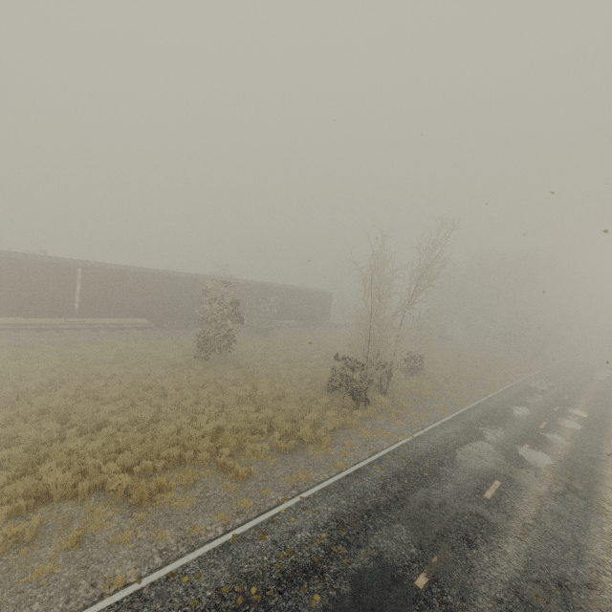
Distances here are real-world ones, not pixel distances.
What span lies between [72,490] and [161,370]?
913cm

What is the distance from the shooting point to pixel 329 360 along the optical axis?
25938 mm

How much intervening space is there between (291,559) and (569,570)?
24.2ft

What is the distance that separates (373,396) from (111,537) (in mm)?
13451

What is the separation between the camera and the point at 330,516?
8617 mm

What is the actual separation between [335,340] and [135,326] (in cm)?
2024

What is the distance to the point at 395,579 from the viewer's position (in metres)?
6.96

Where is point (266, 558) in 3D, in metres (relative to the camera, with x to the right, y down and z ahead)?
(-0.92, 5.84, 7.07)

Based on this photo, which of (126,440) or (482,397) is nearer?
(126,440)

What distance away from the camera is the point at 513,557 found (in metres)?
8.10

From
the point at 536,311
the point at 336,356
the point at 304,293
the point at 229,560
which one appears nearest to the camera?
the point at 229,560

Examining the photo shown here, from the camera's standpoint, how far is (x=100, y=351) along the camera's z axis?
19.8m

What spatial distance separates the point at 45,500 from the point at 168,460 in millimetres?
3190

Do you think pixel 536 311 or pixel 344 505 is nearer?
pixel 344 505

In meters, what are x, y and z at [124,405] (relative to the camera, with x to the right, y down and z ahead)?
(-8.19, 4.52, 13.84)

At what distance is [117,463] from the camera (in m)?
10.0

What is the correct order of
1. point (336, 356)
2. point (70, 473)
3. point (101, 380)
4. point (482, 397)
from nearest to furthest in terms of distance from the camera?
1. point (70, 473)
2. point (101, 380)
3. point (336, 356)
4. point (482, 397)

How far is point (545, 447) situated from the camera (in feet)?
49.6

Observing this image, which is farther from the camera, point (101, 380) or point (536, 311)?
point (536, 311)

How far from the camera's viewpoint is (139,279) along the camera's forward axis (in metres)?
23.4
